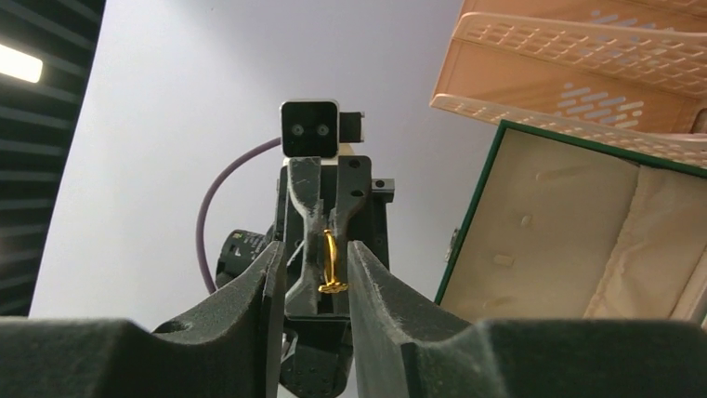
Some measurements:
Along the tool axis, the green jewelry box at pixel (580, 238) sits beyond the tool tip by 0.102 m.
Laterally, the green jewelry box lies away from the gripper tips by 0.213 m right.
